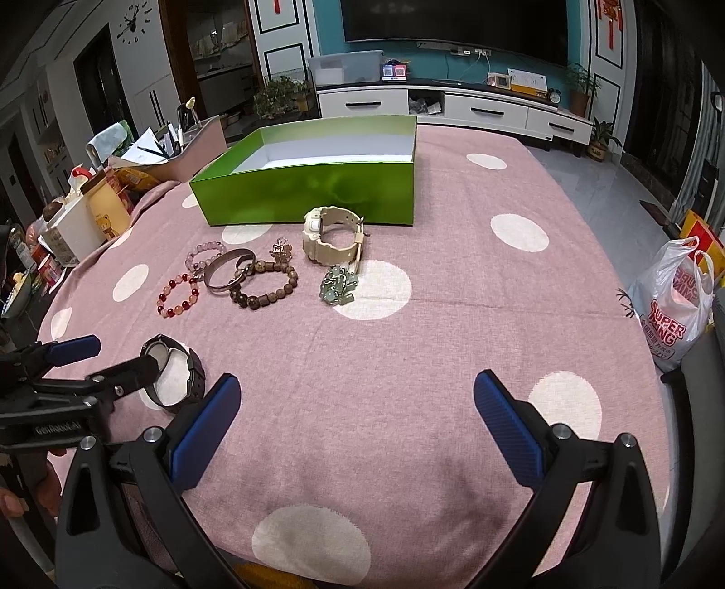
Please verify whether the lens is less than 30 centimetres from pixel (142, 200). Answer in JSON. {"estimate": false}
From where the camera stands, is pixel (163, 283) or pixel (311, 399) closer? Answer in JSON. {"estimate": "pixel (311, 399)"}
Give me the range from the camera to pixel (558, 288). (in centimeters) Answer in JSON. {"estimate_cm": 21.7}
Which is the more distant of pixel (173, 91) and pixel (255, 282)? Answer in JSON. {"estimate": "pixel (173, 91)"}
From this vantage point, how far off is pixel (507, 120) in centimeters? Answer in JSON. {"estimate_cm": 143.2}
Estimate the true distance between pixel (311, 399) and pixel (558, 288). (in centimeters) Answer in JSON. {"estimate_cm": 23.8}
